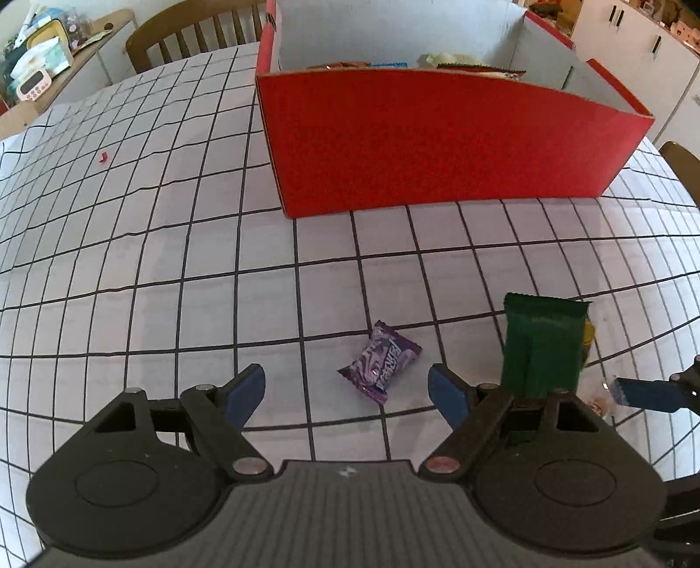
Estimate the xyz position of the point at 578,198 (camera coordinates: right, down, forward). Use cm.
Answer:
(20.6, -8.3, 22.8)

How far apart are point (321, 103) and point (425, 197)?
106 mm

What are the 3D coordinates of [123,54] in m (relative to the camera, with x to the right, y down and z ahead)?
(-0.613, -0.652, 0.556)

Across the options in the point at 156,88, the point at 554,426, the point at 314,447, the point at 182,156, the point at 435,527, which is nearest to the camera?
the point at 435,527

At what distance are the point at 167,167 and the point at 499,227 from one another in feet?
0.895

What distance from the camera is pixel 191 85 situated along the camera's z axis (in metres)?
0.303

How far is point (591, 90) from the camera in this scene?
188 mm

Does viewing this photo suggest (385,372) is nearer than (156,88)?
Yes

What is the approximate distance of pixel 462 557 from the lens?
0.115 feet

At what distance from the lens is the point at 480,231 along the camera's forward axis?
0.687 ft

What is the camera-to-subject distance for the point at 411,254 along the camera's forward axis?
20.1cm

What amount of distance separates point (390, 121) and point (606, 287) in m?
0.200

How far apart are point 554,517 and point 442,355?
0.137 m

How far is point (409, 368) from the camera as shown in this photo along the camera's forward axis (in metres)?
0.171

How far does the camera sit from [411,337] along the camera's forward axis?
0.179 metres

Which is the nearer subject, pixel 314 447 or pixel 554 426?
pixel 554 426

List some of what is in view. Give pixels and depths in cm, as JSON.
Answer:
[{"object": "checked cloth", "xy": [131, 245], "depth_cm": 20.6}, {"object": "purple candy", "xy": [379, 362], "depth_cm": 16.3}, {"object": "red box", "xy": [437, 143], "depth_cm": 16.2}]

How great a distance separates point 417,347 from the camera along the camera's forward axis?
0.174 metres
